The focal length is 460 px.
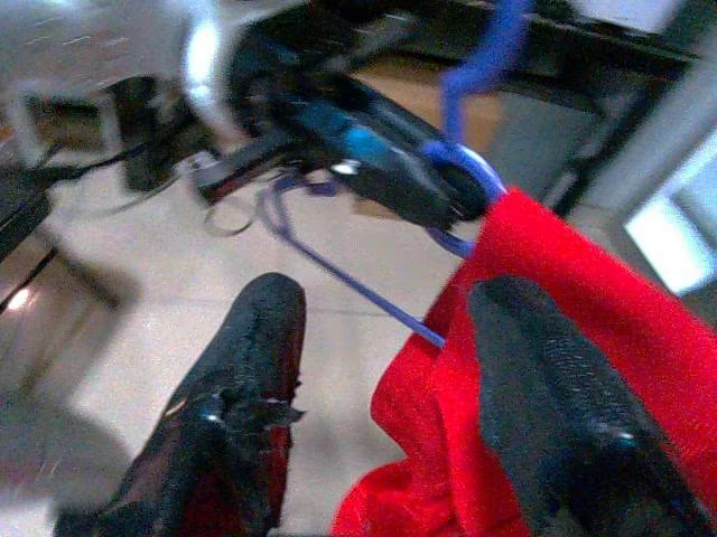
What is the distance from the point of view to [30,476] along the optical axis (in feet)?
1.248

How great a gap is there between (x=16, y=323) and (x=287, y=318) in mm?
1096

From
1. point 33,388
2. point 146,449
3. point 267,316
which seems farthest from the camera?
point 33,388

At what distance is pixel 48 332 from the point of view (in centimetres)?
92.2

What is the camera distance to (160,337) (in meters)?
0.950

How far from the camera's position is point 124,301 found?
0.973 m

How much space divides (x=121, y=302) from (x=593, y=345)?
1060 mm

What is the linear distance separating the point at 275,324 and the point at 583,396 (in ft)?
0.161

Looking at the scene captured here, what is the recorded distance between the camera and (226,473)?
0.059 metres

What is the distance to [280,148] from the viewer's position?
16.5cm

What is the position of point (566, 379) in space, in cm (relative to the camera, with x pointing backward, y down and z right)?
(-6.4, 1.7, 3.0)

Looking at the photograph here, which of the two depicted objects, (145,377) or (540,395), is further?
(145,377)

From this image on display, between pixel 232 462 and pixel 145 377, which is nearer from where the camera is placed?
pixel 232 462

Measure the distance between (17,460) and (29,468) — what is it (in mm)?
18

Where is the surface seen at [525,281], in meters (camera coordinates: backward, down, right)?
(-0.095, 0.004, 0.035)

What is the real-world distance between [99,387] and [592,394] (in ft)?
3.352

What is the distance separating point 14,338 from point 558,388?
3.699ft

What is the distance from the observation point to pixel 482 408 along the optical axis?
3.56 inches

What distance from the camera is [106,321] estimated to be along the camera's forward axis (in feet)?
3.113

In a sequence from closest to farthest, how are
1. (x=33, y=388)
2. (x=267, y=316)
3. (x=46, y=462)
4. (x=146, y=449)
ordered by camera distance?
(x=146, y=449) → (x=267, y=316) → (x=46, y=462) → (x=33, y=388)

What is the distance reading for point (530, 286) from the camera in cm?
9.2

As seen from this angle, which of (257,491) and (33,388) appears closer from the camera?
(257,491)

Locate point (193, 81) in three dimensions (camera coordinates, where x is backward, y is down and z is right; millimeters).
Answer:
(-167, -69, -62)
